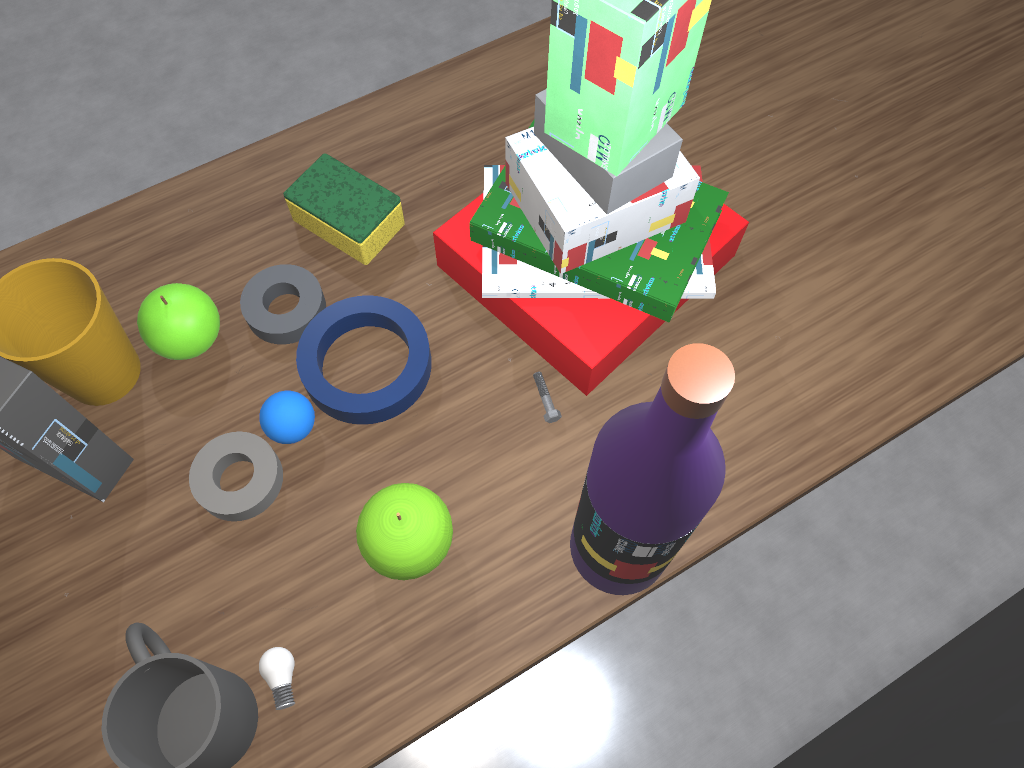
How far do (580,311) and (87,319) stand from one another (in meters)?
0.41

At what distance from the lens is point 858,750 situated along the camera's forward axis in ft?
3.23

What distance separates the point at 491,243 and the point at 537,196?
0.07m

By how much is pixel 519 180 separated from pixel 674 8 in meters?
0.20

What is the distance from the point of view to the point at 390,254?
757 millimetres

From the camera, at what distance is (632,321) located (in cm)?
66.8

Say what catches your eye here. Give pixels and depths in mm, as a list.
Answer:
- bulb (278,675): 579 mm
- ball (287,417): 643 mm

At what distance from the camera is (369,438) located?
0.68m

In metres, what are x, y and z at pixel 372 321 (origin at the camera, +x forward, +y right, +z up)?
(0.716, -0.120, 0.054)

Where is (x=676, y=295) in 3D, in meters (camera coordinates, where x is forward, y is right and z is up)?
(0.638, 0.126, 0.068)

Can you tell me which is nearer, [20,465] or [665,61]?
[665,61]

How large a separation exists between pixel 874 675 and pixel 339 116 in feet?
3.67

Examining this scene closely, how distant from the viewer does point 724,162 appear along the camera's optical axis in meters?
0.81

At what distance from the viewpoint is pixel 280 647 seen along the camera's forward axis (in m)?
0.59

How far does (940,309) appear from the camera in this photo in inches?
28.92

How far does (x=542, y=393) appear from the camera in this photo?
687 mm

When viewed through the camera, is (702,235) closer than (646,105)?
No

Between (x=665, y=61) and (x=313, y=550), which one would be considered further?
(x=313, y=550)
